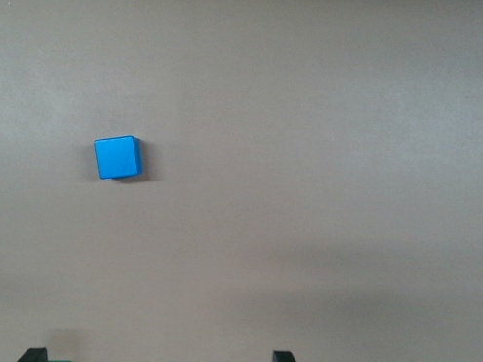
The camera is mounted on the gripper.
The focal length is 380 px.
> Edge to edge, how wide is the blue block located at (118, 154)? Give it in cm. No need to be exact. Return JSON.
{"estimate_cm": 5}
> distance camera the blue block located at (118, 154)
Give it in cm. No need to be exact. Return JSON.
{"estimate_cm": 48}
